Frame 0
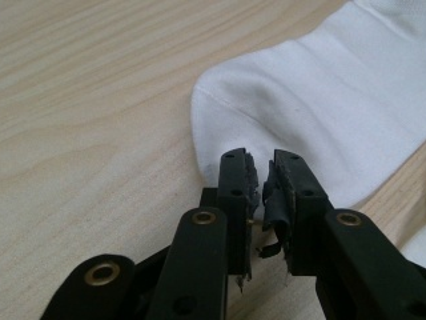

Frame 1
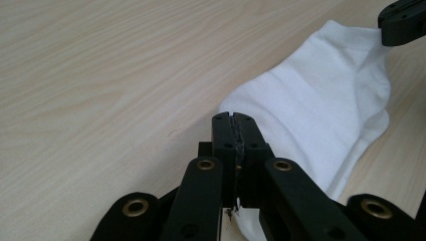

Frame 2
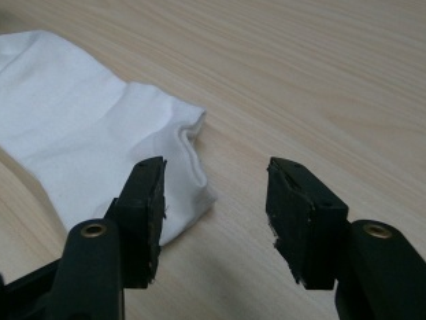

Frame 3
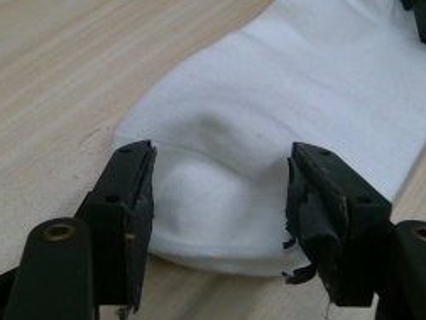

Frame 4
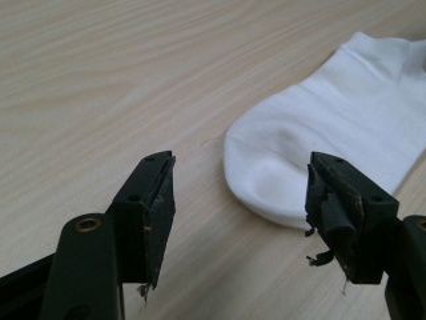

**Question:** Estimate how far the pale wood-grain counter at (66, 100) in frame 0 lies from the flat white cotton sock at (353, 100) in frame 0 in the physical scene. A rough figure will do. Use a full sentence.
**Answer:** The distance from the flat white cotton sock at (353, 100) in frame 0 to the pale wood-grain counter at (66, 100) in frame 0 is 127 millimetres.

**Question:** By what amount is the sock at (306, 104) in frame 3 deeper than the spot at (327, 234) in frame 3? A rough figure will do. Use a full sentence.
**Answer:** The offset in depth of the sock at (306, 104) in frame 3 relative to the spot at (327, 234) in frame 3 is 56 millimetres.

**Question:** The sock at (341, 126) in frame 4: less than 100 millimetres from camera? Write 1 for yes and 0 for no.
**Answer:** 0

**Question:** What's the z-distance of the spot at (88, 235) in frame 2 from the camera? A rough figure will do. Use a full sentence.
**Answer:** The spot at (88, 235) in frame 2 has a depth from the camera of 65 millimetres.

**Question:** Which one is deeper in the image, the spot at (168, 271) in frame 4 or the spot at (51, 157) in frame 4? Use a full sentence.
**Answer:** As for the spot at (51, 157) in frame 4 and the spot at (168, 271) in frame 4, the farther away is the spot at (51, 157) in frame 4.

